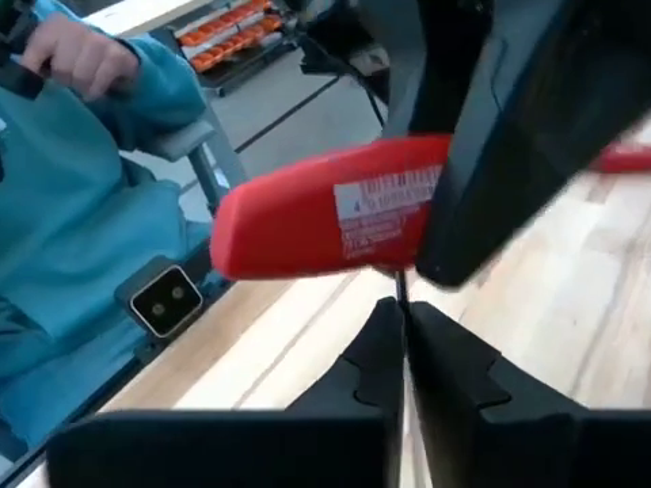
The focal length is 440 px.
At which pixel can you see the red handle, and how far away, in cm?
(332, 222), 9.0 cm

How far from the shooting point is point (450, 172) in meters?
0.087

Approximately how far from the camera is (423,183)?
8.9cm

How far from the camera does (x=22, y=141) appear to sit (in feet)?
1.912

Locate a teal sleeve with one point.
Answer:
(163, 96)

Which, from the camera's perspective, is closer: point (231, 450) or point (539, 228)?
point (231, 450)

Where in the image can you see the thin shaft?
(400,288)

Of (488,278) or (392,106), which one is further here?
(488,278)

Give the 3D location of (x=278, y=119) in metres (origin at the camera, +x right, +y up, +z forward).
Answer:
(-0.271, 0.736, 2.643)

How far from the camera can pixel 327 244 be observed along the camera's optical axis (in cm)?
9.1

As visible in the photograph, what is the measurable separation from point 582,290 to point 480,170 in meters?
0.219

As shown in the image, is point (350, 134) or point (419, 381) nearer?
point (419, 381)

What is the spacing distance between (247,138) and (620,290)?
8.118 ft

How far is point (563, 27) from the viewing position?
0.081 m

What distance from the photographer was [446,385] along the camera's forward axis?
0.071 metres

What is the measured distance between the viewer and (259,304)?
0.346 m

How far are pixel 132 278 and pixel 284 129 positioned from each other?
2301 millimetres

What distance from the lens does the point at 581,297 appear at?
25.3cm

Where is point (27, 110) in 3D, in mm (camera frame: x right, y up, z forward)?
(-375, 169, 588)

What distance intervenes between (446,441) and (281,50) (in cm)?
371.7
